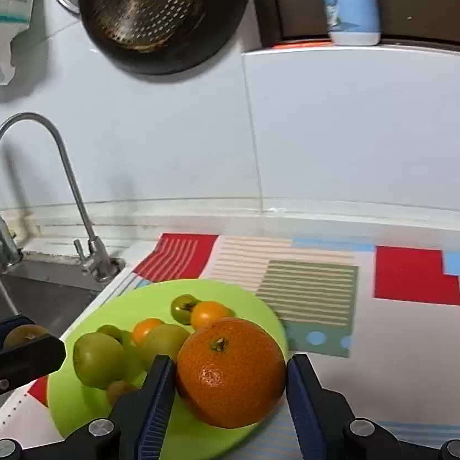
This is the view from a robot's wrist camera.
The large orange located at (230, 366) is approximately 36 mm in width.
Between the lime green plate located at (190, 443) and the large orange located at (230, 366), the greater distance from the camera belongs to the lime green plate.
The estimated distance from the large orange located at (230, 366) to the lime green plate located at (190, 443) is 151 mm.
